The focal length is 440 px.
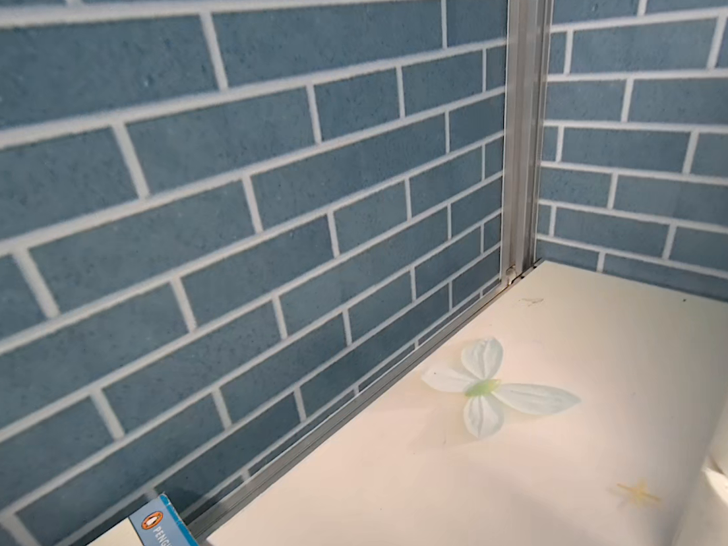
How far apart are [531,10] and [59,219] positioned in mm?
437

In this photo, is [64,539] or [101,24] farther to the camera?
[64,539]

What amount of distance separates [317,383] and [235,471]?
94 millimetres

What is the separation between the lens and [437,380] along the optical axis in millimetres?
369

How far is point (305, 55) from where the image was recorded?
31.4 cm

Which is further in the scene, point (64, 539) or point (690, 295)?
point (690, 295)

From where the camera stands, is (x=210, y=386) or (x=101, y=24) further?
(x=210, y=386)

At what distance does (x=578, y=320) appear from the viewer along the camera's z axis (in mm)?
414

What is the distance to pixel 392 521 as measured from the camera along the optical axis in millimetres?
263

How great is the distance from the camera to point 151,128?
0.847 ft

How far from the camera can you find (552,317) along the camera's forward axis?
423mm

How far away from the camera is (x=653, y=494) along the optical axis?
24.8 centimetres

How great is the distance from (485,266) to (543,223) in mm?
87

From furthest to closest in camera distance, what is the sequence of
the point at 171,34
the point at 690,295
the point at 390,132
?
the point at 690,295 > the point at 390,132 > the point at 171,34

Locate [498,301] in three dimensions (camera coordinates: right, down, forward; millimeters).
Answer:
(144, 31, 463)

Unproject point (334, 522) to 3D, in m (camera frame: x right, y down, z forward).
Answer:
(-0.018, 0.148, 0.268)

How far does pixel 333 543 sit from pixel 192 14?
29.2 centimetres

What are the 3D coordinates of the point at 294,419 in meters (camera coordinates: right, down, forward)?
(-0.060, 0.123, 0.384)

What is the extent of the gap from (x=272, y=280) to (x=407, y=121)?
17.8cm

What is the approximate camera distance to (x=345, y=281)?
390 millimetres

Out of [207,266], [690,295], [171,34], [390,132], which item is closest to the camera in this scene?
[171,34]

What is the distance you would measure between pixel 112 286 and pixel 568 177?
0.46 metres

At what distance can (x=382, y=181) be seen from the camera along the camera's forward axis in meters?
0.39
